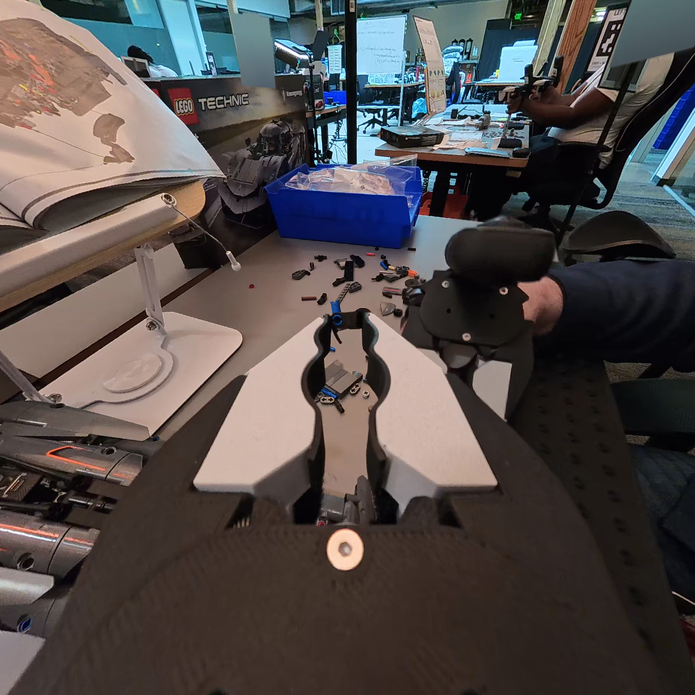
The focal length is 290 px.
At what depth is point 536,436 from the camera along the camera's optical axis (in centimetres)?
26.3

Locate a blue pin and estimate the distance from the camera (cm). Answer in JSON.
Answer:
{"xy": [337, 319], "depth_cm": 14.1}

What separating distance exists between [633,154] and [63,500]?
5895mm

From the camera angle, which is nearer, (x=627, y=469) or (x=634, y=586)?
(x=634, y=586)

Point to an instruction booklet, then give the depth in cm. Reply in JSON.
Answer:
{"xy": [75, 131], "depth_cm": 24.4}

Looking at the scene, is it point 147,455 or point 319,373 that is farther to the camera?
point 147,455

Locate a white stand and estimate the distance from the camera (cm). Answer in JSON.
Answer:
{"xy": [150, 368], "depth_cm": 34.6}

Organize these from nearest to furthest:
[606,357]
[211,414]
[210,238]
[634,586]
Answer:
[211,414], [634,586], [606,357], [210,238]

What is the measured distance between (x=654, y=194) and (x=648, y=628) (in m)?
4.185

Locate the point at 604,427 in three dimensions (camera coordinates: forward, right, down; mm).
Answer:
(268, 236, 73)

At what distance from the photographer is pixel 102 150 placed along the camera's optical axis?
25.2 centimetres

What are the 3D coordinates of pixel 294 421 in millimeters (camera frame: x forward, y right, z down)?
(78, -14, 20)

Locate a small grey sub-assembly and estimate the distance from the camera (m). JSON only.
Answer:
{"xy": [340, 379], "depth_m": 0.331}

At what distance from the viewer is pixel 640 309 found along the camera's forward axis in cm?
28.0

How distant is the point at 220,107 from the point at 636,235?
2.048 feet

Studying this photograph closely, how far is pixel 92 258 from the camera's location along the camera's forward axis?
242 mm

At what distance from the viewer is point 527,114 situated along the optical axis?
5.513 feet

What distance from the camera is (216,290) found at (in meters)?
0.493

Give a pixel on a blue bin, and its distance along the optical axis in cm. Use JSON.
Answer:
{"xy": [346, 222], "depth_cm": 57.3}

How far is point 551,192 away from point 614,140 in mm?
322

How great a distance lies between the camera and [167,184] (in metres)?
0.299

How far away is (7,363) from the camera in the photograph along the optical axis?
23.4cm
